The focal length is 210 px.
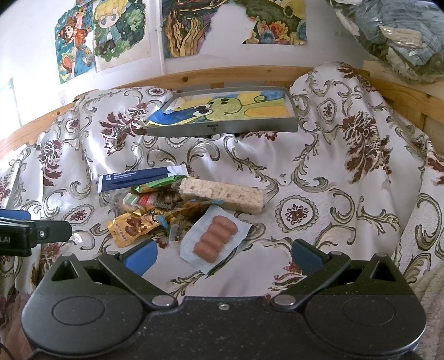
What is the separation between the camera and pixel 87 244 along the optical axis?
0.266 metres

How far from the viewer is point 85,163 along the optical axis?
1.316 ft

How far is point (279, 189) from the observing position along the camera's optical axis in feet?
1.148

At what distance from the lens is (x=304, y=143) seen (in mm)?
386

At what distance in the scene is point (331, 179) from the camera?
0.335 metres

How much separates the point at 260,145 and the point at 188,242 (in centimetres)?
23.6

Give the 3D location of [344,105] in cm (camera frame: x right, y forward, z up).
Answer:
(26.6, 37.6, 19.0)

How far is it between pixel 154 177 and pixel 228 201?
0.154 metres

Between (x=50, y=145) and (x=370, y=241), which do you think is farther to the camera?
(x=50, y=145)

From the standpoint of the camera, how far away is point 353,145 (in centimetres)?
32.8

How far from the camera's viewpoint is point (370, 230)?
202mm

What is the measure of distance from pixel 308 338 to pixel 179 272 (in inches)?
8.92

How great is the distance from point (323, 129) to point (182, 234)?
0.377 meters

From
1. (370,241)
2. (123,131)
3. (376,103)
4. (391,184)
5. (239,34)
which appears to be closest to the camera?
(370,241)

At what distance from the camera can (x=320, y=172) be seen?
0.358 meters

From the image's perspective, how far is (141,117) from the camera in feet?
1.636

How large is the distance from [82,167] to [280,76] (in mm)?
653

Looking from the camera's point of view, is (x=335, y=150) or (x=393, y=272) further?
(x=335, y=150)

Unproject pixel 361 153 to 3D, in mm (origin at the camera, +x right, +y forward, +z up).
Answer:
(237, 300, 64)

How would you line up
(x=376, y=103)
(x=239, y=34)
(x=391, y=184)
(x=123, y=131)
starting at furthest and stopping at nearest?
1. (x=239, y=34)
2. (x=123, y=131)
3. (x=376, y=103)
4. (x=391, y=184)

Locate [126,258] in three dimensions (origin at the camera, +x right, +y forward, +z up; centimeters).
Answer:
(-4.9, 9.2, -3.4)

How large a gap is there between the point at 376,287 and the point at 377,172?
0.254 metres

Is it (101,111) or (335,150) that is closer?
(335,150)
